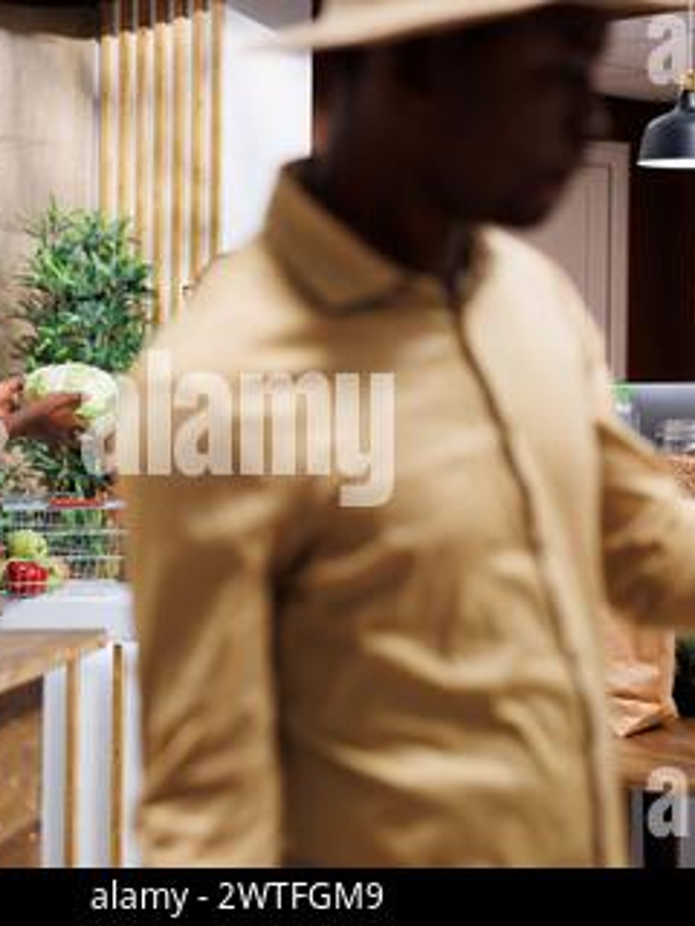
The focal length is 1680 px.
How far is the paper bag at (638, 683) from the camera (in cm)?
279.7
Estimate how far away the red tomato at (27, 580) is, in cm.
405.9
